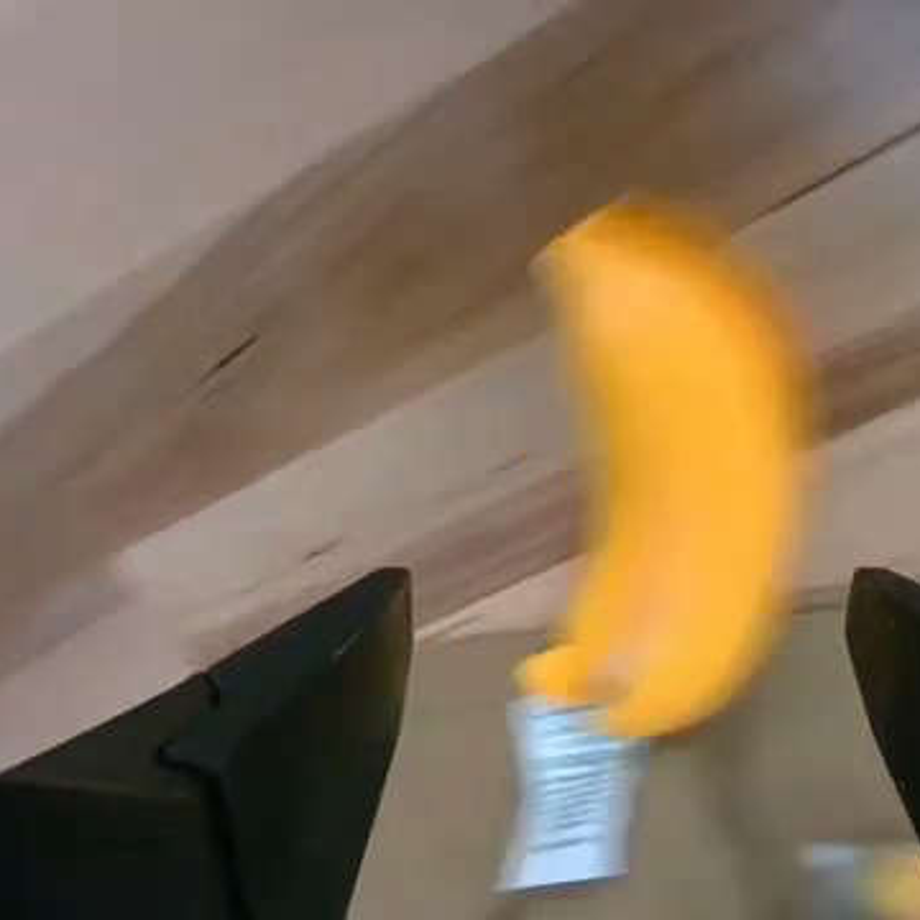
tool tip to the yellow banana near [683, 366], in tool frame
The fingertips need to go 0.7 cm right, 2.6 cm up and 3.0 cm forward.
